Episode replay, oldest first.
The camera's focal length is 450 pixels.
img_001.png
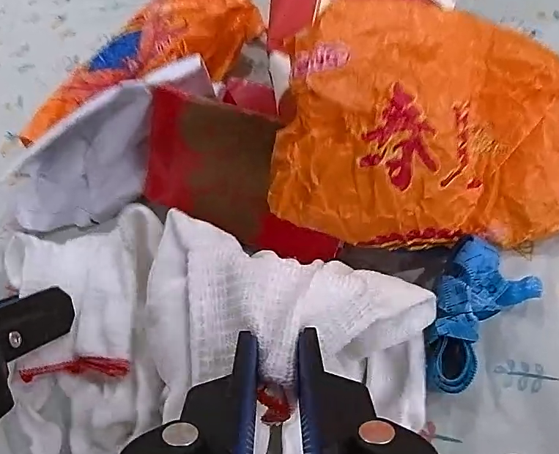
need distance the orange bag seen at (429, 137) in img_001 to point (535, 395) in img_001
About 98 millimeters

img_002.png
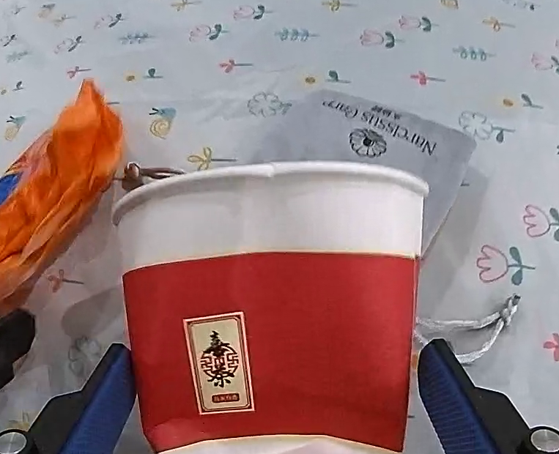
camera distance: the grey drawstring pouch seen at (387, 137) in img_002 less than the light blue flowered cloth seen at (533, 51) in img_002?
Yep

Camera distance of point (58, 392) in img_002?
About 147 millimeters

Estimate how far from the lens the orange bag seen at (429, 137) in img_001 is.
About 137 millimeters

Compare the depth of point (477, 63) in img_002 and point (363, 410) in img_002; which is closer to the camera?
Point (363, 410) in img_002

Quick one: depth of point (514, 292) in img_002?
About 150 millimeters

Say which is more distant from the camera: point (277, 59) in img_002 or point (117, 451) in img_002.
Point (277, 59) in img_002

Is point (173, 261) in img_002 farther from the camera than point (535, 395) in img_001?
Nope

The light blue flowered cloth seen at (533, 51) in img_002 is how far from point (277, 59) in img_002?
About 146 millimeters

